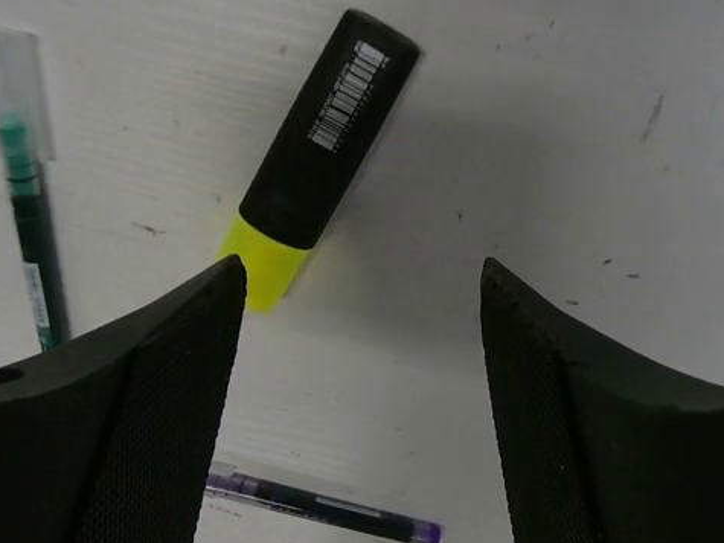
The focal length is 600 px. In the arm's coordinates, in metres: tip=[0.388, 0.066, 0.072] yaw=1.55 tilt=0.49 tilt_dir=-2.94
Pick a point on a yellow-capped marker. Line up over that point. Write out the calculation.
Yellow-capped marker: at (349, 92)
Going straight down, the gripper lands at: (384, 194)
Offset right in the picture ≈ -0.009 m
Offset up in the picture ≈ 0.036 m
Picture right, in the arm's axes = (cos(yaw), sin(yaw)) = (cos(1.55), sin(1.55)) = (0.021, 1.000)
Picture up, in the arm's axes = (-sin(yaw), cos(yaw)) = (-1.000, 0.021)
Move = offset right × picture right + offset up × picture up = -0.009 × (0.021, 1.000) + 0.036 × (-1.000, 0.021) = (-0.036, -0.008) m
Target = tip + move = (0.388, 0.066) + (-0.036, -0.008) = (0.352, 0.058) m
Length of the move = √((-0.036)² + (-0.008)²) = 0.037 m
Lined up before the move (within 0.02 m)? 0.037 ≥ 0.02, so no
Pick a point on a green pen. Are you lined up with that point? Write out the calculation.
Green pen: at (8, 54)
Going straight down, the gripper lands at: (384, 194)
Offset right in the picture ≈ -0.120 m
Offset up in the picture ≈ 0.043 m
Picture right, in the arm's axes = (cos(yaw), sin(yaw)) = (cos(1.55), sin(1.55)) = (0.021, 1.000)
Picture up, in the arm's axes = (-sin(yaw), cos(yaw)) = (-1.000, 0.021)
Move = offset right × picture right + offset up × picture up = -0.120 × (0.021, 1.000) + 0.043 × (-1.000, 0.021) = (-0.046, -0.119) m
Target = tip + move = (0.388, 0.066) + (-0.046, -0.119) = (0.342, -0.053) m
Length of the move = √((-0.046)² + (-0.119)²) = 0.128 m
Lined up (within 0.02 m)? 0.128 ≥ 0.02, so no
